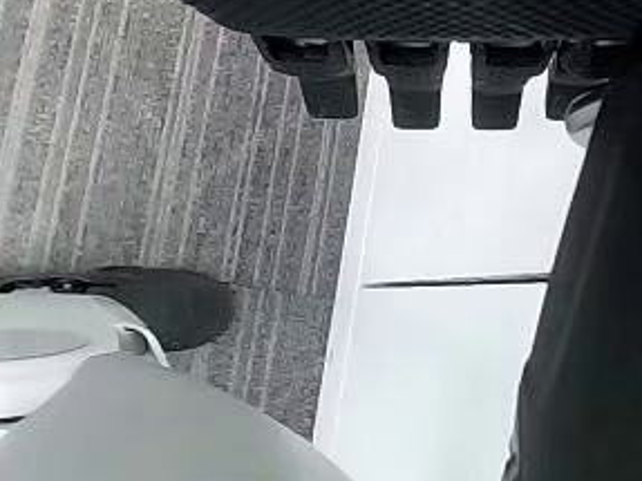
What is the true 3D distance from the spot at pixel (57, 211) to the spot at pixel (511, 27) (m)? 0.581 m.
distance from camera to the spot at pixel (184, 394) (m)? 0.165 m.
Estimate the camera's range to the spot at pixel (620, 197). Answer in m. 0.053 m.
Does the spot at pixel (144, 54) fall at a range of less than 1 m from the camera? Yes.
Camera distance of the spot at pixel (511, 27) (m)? 0.070 m.
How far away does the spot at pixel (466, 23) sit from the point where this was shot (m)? 0.071 m.
